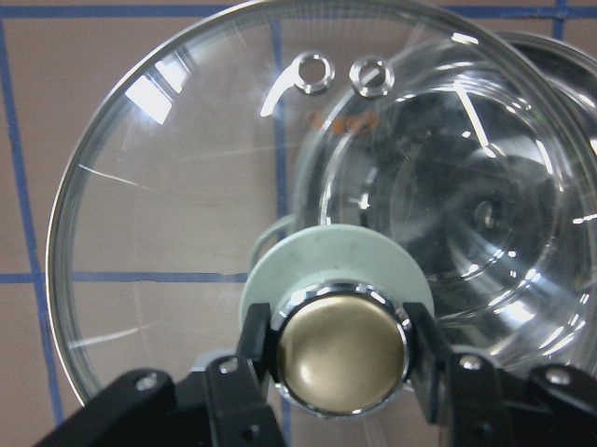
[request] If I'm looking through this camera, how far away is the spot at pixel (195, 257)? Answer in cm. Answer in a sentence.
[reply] The z-distance from the camera to the spot at pixel (195, 257) is 41.4 cm.
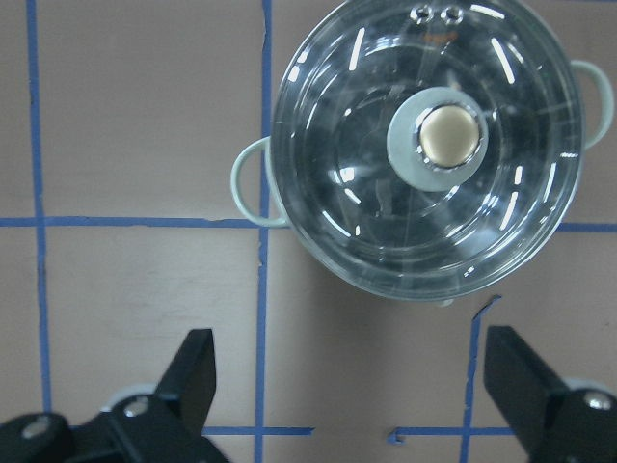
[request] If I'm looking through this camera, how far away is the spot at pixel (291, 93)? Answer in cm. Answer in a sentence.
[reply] The z-distance from the camera to the spot at pixel (291, 93) is 34.1 cm.
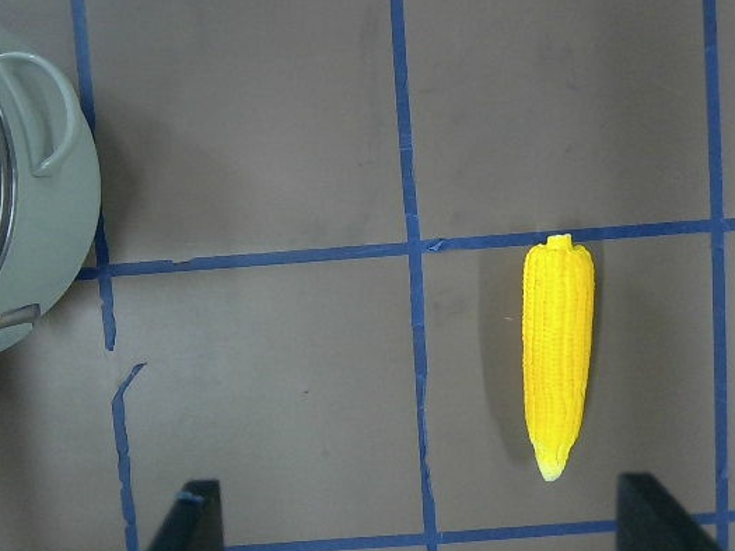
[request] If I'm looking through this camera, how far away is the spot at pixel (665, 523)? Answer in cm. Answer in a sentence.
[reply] The z-distance from the camera to the spot at pixel (665, 523) is 12.4 cm.
